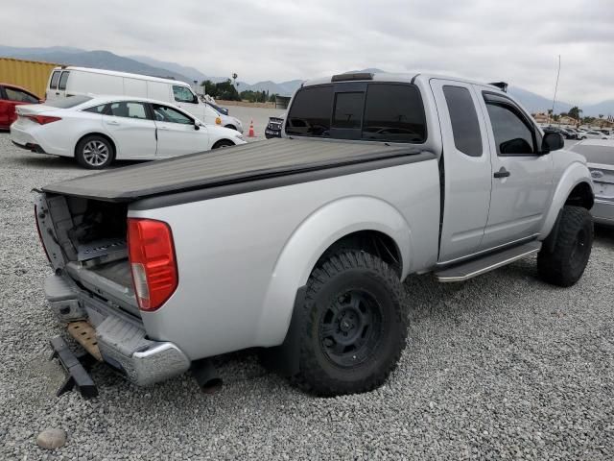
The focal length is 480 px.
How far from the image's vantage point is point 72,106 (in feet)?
30.6

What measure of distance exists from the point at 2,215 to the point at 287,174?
17.3 feet

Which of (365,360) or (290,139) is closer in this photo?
(365,360)

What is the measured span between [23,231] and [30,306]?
2.22 metres

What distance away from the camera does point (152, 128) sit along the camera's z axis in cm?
1011

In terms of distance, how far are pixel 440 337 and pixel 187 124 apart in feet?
28.3

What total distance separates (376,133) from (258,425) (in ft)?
7.33

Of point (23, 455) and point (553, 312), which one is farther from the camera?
point (553, 312)

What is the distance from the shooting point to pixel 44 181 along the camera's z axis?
8.19 meters

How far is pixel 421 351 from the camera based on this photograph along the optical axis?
3322mm

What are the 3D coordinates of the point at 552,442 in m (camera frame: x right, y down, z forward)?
(1.27, 1.09, 2.46)

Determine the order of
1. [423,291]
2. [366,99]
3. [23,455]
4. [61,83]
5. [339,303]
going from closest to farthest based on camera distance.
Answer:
[23,455]
[339,303]
[366,99]
[423,291]
[61,83]

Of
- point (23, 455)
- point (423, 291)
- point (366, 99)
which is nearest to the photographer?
point (23, 455)

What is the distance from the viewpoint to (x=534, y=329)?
3795 mm

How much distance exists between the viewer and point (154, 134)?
1017 centimetres

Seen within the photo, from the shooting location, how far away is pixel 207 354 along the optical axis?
2.27 m

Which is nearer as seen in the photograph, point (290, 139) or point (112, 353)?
point (112, 353)

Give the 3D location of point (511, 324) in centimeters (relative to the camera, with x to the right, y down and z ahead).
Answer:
(166, 76, 387)

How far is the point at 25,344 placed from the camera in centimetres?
311

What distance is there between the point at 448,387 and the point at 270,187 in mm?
1665

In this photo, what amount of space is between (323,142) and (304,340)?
1.91 metres

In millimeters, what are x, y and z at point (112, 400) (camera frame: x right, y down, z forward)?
(-1050, 920, 2574)

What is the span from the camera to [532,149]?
13.6ft
